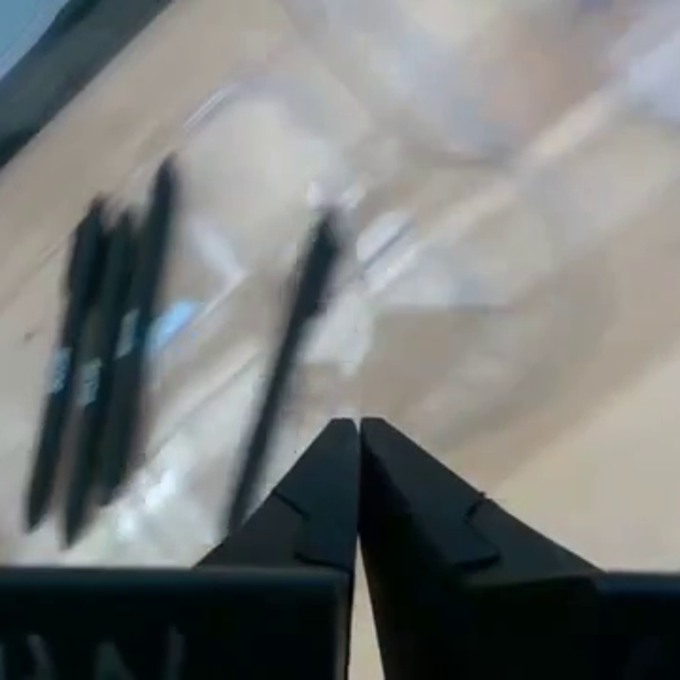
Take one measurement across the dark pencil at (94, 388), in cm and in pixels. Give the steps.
Physical size ≈ 14.5 cm
Edges: (68, 543), (124, 215)
Apparent size = sqrt((124 - 68)^2 + (543 - 215)^2) = 333 px
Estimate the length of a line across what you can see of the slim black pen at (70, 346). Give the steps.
Physical size ≈ 14.1 cm
Edges: (39, 522), (97, 202)
Apparent size = sqrt((97 - 39)^2 + (522 - 202)^2) = 325 px
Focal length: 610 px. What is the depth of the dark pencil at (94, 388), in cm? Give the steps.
Depth = focal length * physical size / apparent size = 610 * 14.5 / 333 = 26.6 cm
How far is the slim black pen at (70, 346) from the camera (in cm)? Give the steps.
Depth = focal length * physical size / apparent size = 610 * 14.1 / 325 = 26.5 cm
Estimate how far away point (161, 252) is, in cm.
25.8
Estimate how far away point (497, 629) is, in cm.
4.9
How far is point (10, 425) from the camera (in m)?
0.271
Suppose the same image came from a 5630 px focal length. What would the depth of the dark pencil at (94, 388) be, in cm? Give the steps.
Depth = focal length * physical size / apparent size = 5630 * 14.5 / 333 = 245.2 cm
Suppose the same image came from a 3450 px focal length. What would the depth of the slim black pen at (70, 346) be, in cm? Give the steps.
Depth = focal length * physical size / apparent size = 3450 * 14.1 / 325 = 149.7 cm
